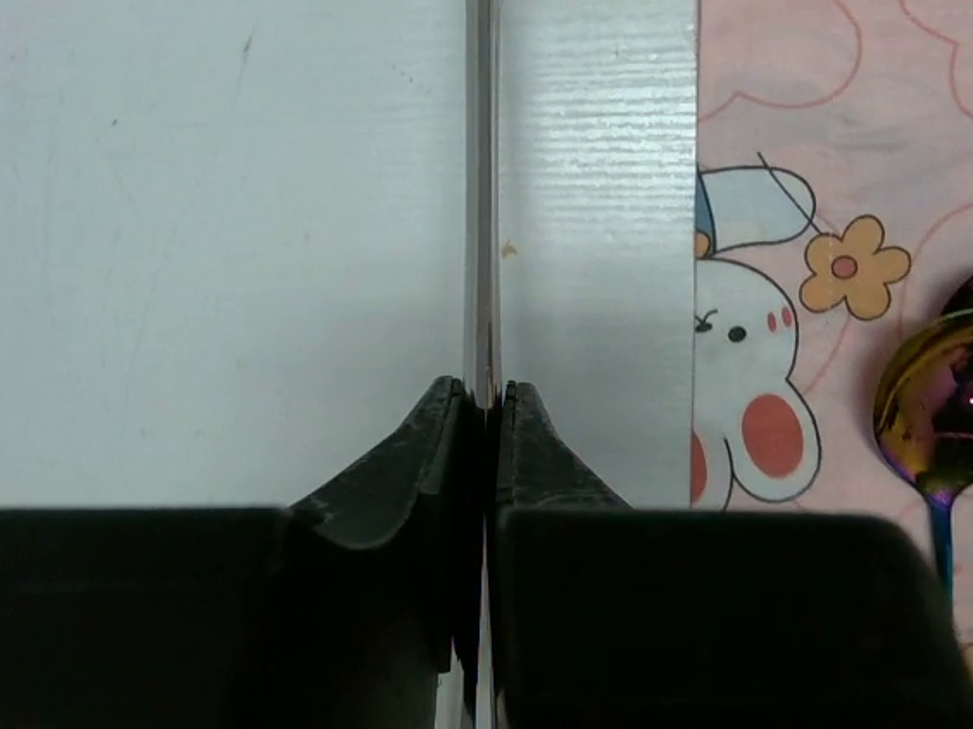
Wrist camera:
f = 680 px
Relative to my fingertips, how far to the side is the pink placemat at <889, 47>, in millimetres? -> The TCP must translate sideways to align with the pink placemat at <889, 47>, by 98mm to the right.
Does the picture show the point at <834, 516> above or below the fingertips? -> In the picture, the point at <834, 516> is below the fingertips.
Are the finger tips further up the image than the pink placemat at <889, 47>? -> No.
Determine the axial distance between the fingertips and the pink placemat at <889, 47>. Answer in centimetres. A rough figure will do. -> Ignoring sideways offset, the pink placemat at <889, 47> is ahead of the fingertips along the approach axis by 8cm.
